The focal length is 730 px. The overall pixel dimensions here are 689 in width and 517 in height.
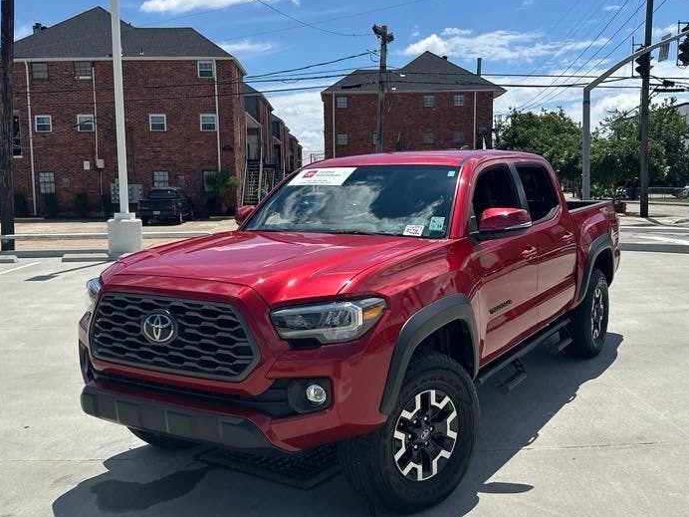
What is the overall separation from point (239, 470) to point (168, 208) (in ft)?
98.6

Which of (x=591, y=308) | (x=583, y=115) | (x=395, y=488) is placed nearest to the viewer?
(x=395, y=488)

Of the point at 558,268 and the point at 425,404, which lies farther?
the point at 558,268

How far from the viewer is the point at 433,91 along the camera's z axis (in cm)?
5061

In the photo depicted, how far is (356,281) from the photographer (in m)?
3.34

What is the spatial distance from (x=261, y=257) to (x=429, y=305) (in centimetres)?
89

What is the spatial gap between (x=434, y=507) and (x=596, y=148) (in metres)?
34.2

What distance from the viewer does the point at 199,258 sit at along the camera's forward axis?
150 inches

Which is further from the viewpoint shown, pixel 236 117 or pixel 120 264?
pixel 236 117

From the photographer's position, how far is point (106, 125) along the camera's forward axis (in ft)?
134

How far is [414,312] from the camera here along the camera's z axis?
3.54m

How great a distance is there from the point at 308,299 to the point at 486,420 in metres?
2.42

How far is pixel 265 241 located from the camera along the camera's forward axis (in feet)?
14.0

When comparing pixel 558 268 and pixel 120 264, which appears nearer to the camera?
pixel 120 264

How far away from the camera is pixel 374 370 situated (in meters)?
3.28

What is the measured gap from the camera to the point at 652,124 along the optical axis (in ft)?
181

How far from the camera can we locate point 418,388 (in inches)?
140

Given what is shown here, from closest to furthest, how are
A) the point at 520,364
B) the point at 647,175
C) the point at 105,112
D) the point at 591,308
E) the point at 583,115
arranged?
the point at 520,364, the point at 591,308, the point at 583,115, the point at 647,175, the point at 105,112

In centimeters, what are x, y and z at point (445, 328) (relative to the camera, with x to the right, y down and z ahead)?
(56, 39, 402)

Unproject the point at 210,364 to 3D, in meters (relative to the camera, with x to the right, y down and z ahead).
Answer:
(-0.61, 0.48, 3.32)

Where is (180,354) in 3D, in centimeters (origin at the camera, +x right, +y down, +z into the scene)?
(-76, 45, 339)

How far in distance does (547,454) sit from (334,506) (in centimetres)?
144

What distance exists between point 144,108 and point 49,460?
38.5 meters
